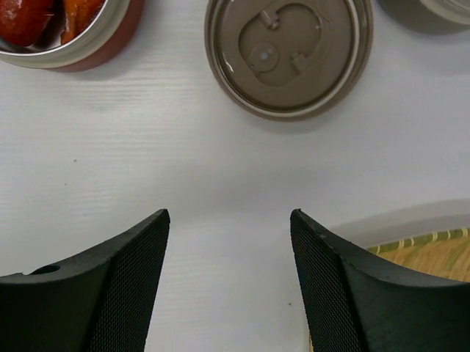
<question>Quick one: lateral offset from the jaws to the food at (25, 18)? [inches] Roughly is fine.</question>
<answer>left 5</answer>
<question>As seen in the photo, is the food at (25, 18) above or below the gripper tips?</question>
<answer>above</answer>
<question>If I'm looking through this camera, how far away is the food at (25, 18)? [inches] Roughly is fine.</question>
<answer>7</answer>
